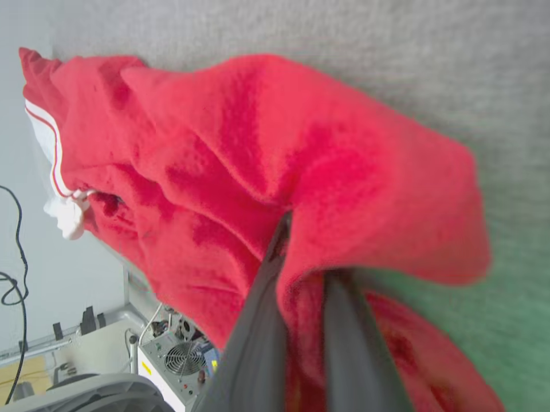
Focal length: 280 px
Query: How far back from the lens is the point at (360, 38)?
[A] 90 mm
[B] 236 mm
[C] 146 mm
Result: A
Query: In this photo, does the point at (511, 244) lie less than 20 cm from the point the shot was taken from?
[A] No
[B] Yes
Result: B
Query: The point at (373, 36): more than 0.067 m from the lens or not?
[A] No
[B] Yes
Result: B
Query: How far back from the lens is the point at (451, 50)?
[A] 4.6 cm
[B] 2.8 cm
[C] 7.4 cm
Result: C
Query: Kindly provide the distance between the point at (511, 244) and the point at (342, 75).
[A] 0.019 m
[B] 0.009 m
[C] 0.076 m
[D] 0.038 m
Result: C
